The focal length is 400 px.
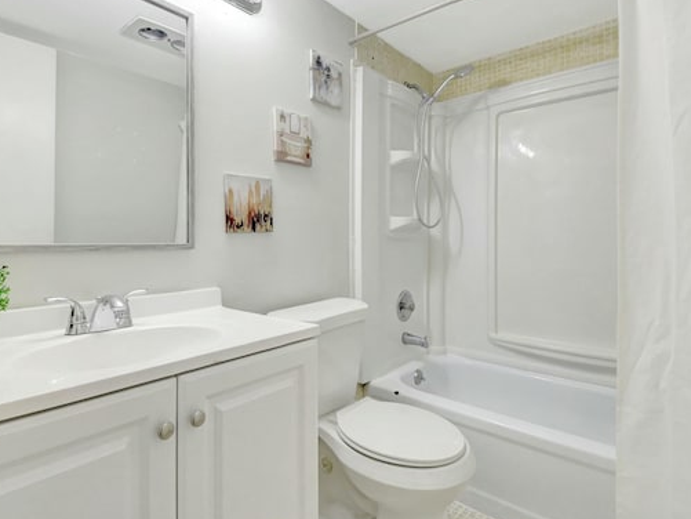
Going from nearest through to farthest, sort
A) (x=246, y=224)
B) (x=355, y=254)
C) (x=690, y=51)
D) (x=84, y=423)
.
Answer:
1. (x=84, y=423)
2. (x=690, y=51)
3. (x=246, y=224)
4. (x=355, y=254)

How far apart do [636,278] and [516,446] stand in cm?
105

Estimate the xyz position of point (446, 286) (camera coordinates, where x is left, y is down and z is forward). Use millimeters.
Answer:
(-660, 177, 2645)

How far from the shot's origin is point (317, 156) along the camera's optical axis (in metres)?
1.80

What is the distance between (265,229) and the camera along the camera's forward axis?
5.10 feet

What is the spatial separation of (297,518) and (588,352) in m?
1.77

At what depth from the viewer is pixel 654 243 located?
2.85ft

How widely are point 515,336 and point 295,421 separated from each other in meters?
1.74

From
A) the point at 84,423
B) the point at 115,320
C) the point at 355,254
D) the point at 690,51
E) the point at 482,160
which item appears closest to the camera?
the point at 84,423

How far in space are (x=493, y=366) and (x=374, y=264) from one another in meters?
1.02

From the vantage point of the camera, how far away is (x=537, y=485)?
5.30 feet

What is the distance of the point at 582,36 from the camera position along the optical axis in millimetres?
2116

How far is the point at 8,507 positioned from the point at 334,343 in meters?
1.07

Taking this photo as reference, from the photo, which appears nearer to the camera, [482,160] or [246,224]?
[246,224]

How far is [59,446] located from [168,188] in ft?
2.77

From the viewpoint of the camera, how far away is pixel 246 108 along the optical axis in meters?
1.48

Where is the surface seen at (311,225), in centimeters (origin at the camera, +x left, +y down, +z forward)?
(16, -15, 177)

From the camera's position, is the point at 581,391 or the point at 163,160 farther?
the point at 581,391

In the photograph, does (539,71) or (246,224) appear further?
(539,71)

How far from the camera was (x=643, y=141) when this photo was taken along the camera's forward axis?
2.89ft

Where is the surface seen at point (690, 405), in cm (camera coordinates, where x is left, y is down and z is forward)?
(-68, 29, 81)

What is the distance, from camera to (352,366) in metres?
1.65

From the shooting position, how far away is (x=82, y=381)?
0.65 m
